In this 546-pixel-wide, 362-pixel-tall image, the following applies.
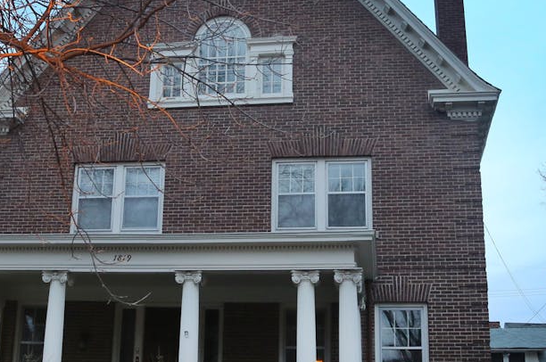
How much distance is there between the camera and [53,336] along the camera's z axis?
45.4 feet

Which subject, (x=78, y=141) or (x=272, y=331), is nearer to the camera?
(x=78, y=141)

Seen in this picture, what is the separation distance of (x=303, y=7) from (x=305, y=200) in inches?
163

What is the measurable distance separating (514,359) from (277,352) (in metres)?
26.6

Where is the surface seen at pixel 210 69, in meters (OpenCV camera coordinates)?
(-1.30, -2.32, 17.72)

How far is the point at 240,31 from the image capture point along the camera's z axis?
17847 millimetres

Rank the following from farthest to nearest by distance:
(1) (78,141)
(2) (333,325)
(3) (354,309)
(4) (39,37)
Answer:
(2) (333,325) → (3) (354,309) → (1) (78,141) → (4) (39,37)

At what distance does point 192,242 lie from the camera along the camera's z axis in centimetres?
1390

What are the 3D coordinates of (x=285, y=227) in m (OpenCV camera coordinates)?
(0.22, 0.91, 16.56)

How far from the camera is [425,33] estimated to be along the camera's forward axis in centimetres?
1698

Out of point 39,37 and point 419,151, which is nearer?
point 39,37

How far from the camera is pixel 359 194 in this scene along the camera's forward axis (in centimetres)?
1663

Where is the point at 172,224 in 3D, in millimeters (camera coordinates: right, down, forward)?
(-1995, 856, 16771)

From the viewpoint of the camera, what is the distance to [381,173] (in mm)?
16577

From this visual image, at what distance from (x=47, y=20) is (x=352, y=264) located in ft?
26.7

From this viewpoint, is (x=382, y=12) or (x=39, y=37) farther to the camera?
(x=382, y=12)

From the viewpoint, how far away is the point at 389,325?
15959 mm

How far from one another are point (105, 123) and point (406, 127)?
241 inches

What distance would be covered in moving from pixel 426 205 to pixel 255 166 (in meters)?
3.36

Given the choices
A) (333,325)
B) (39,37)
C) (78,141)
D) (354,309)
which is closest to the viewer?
(39,37)

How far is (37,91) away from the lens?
7383mm

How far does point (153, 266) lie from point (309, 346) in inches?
115

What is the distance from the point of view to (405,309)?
16016 millimetres
